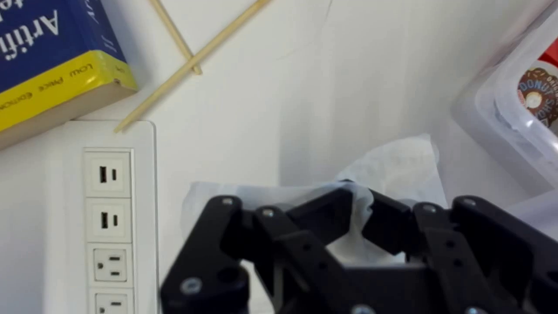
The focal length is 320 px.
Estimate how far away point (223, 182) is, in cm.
26.3
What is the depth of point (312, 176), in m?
0.26
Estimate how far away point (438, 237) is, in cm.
10.0
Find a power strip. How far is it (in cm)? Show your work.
Location: (109, 158)
Endpoints: (66, 218), (156, 216)
Size in the image = sqrt((156 - 66)^2 + (218 - 216)^2) = 90 px
Actual size: about 7.8 cm
Depth = focal length * actual size / size in the image = 320 * 7.8 / 90 = 27.7 cm
